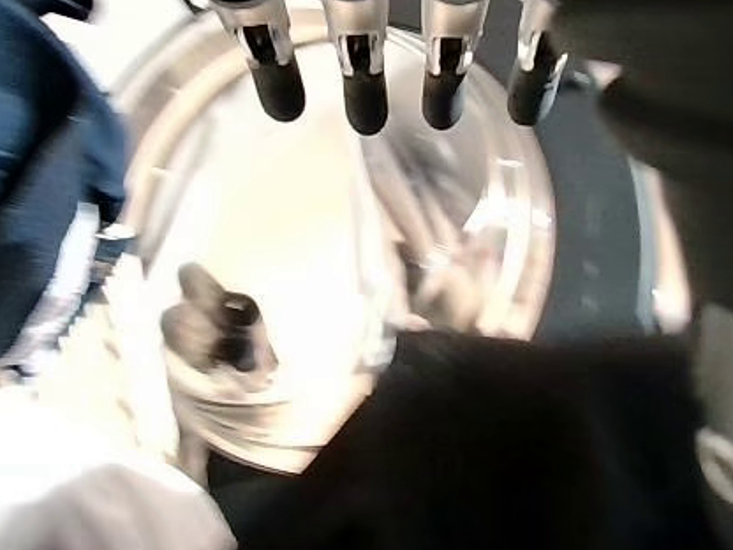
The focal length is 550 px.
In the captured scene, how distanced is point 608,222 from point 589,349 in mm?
241

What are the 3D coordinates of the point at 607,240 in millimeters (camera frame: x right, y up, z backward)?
(135, 19, -308)

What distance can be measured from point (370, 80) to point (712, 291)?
0.12 meters

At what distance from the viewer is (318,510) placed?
0.09 m

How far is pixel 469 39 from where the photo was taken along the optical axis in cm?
14.8

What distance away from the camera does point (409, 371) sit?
10.0cm

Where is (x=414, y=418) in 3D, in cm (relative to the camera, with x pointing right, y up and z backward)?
(0.8, -2.5, -9.5)

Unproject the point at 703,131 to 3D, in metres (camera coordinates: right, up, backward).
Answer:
(0.033, 0.014, -0.053)

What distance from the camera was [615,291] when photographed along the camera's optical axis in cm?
30.5

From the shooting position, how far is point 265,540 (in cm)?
9.5

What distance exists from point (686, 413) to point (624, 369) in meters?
0.01

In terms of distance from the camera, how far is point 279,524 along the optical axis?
0.10 m

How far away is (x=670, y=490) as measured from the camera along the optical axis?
3.14 inches

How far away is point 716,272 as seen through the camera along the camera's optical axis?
0.06 metres

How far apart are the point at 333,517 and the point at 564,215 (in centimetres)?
26.9

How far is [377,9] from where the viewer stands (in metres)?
0.13
